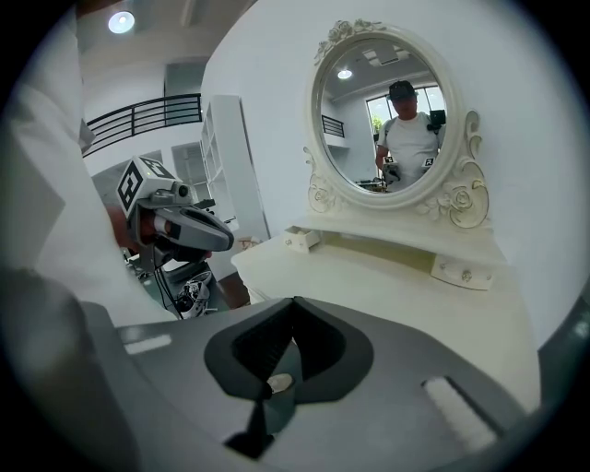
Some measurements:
farther one between pixel 236,185 and pixel 294,182	Pixel 236,185
farther one between pixel 219,211 and pixel 241,202	Pixel 219,211
farther one between pixel 418,247 and pixel 315,271	Pixel 315,271
estimated depth of pixel 179,303	1.207 meters
measured distance pixel 236,185 to pixel 241,202	0.150 meters
real distance pixel 179,303 to pixel 219,211	1.235 meters
